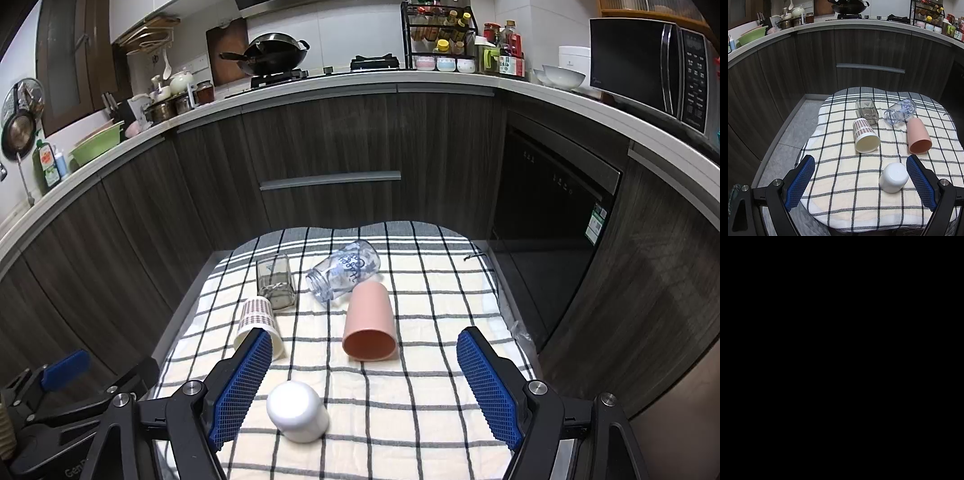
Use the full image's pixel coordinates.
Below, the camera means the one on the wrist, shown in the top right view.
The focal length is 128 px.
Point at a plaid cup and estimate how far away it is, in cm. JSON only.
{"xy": [865, 135], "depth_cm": 33.6}
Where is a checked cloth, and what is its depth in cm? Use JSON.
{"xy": [841, 199], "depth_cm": 27.5}
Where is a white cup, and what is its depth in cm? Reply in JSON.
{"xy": [893, 177], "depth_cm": 25.8}
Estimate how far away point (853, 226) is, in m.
0.224
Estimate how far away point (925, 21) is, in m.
0.851
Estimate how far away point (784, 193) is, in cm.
6.0
